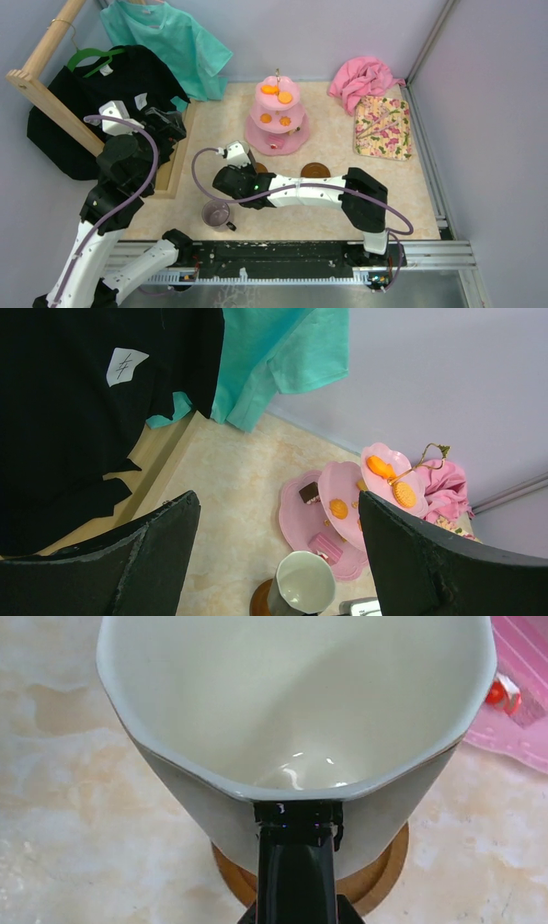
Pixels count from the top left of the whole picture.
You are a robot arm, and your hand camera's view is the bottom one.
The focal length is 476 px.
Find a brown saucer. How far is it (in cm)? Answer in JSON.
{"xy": [382, 879], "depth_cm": 26.7}
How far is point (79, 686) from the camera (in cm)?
25.4
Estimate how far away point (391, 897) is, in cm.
27.3
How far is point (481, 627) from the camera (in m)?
0.106
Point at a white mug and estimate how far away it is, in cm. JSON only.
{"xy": [293, 681], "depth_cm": 15.4}
